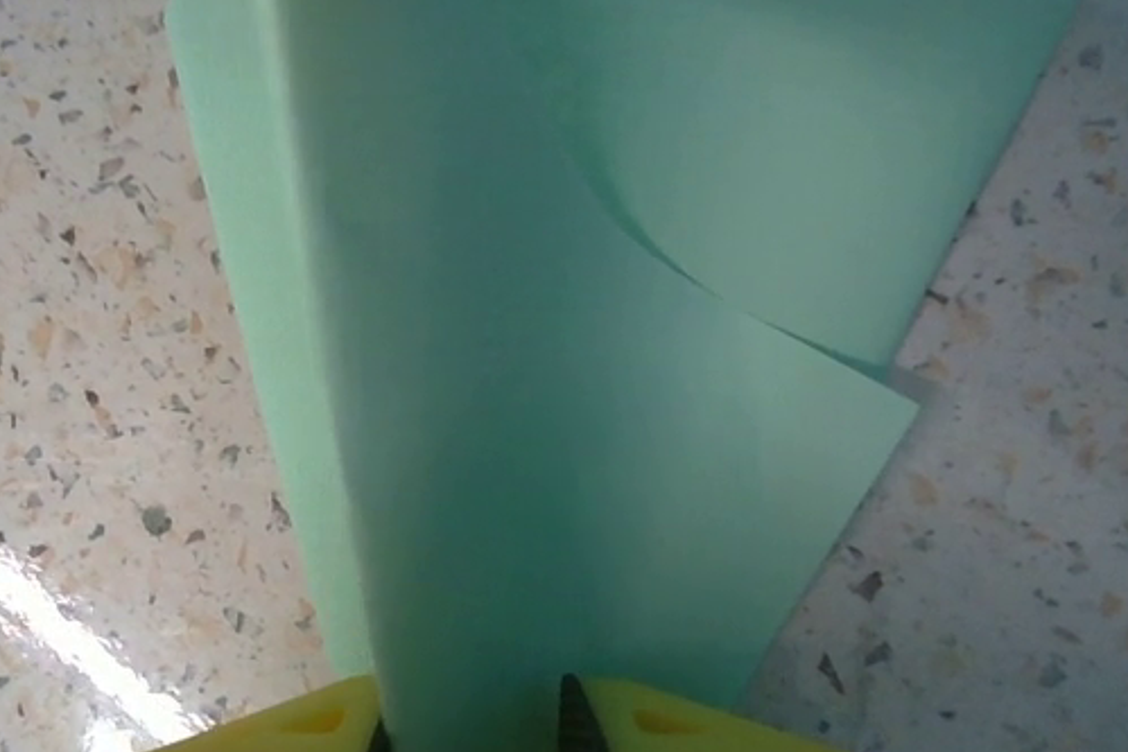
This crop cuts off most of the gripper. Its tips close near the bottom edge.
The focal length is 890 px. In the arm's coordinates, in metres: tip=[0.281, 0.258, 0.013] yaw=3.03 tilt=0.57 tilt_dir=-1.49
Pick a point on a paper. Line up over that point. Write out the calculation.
Paper: pixel (652, 138)
Where the gripper would land: (487, 719)
Gap right in the image ≈ 0.019 m
Gap up in the image ≈ 0.063 m
Image right, in the arm's axes = (cos(yaw), sin(yaw)) = (cos(3.03), sin(3.03)) = (-0.994, 0.111)
Image up, in the arm's axes = (-sin(yaw), cos(yaw)) = (-0.111, -0.994)
Move = gap right × image right + gap up × image up = 0.019 × (-0.994, 0.111) + 0.063 × (-0.111, -0.994) = (-0.026, -0.061) m
New position = tip + move = (0.281, 0.258) + (-0.026, -0.061) = (0.255, 0.197) m
Length of the move = √((-0.026)² + (-0.061)²) = 0.066 m
Already lined up (within 0.02 m)? 0.066 ≥ 0.02, so no
